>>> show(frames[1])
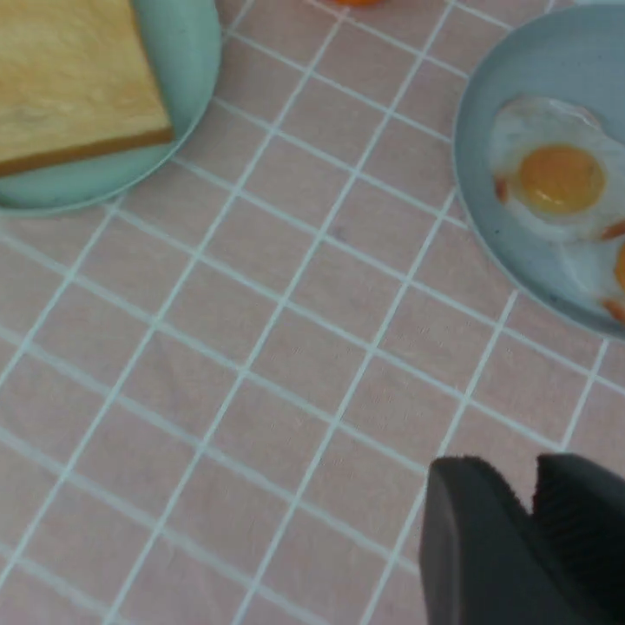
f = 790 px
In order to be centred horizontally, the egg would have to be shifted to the left.
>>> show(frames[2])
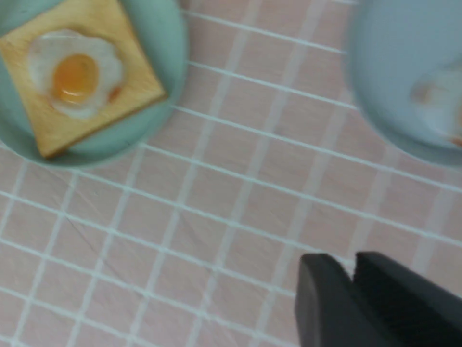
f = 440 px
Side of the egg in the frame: left.
